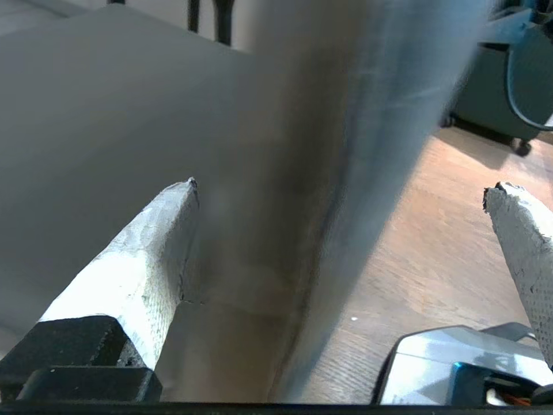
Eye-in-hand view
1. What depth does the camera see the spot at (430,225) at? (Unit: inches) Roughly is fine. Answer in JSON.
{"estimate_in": 41}
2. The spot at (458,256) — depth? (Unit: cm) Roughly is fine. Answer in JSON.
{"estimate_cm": 97}
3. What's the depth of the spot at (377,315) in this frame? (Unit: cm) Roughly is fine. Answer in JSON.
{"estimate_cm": 82}
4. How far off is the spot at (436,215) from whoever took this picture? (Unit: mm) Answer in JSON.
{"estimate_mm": 1060}
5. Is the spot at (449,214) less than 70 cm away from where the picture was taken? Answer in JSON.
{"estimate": false}
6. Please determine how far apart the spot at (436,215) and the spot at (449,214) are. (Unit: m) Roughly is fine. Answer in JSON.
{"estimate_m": 0.05}
